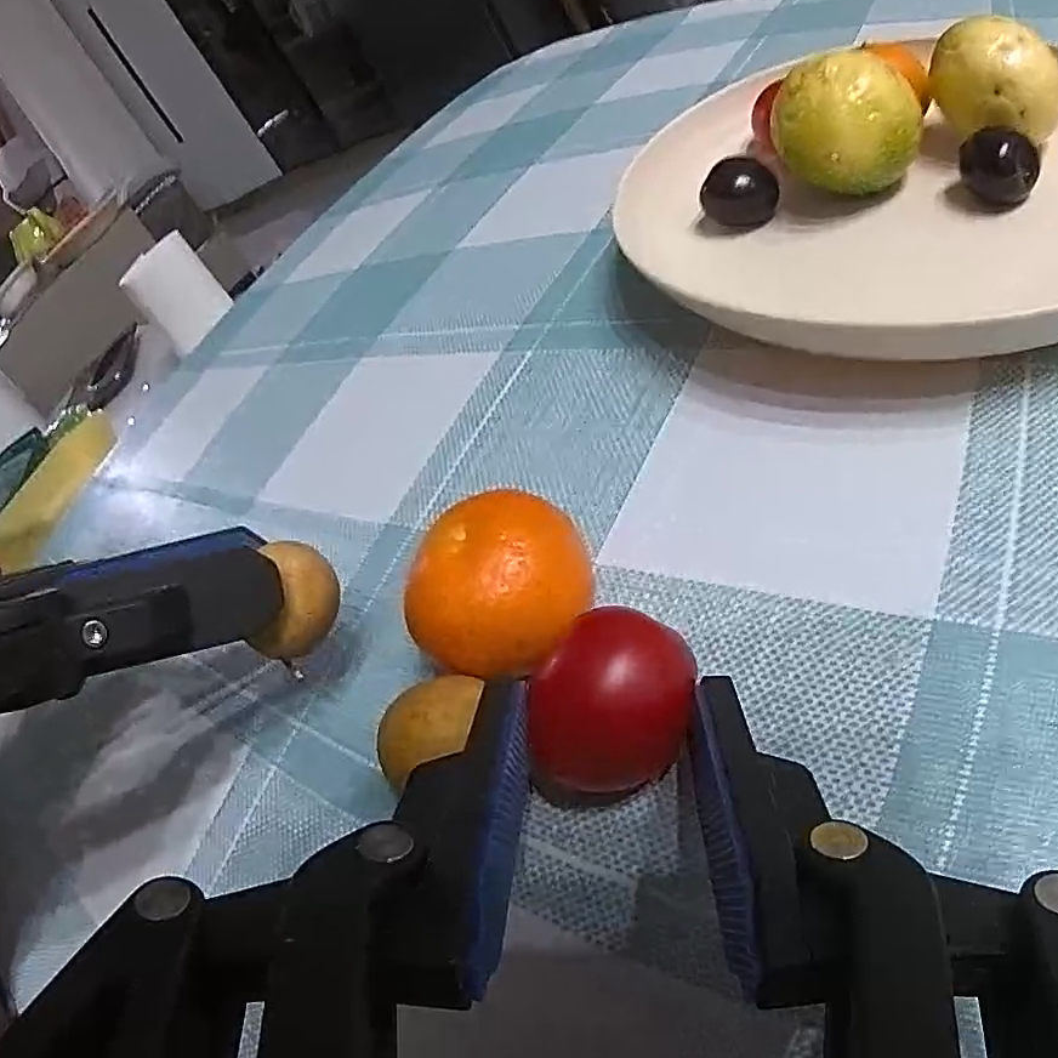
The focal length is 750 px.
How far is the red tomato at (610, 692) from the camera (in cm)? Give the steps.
Real size ≈ 3.1 cm
Edges: (596, 794), (623, 608)
Size in pixels = √((623 - 596)² + (794 - 608)²) = 188 px
Depth = focal length · real size / size in pixels = 750 · 3.1 / 188 = 12.4 cm
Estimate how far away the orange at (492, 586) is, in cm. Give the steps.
Real size ≈ 3.9 cm
Edges: (430, 656), (560, 510)
Size in pixels = √((560 - 430)² + (656 - 510)²) = 195 px
Depth = focal length · real size / size in pixels = 750 · 3.9 / 195 = 15.0 cm
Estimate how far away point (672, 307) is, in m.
0.224
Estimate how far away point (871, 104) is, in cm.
18.1
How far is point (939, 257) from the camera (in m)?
0.186
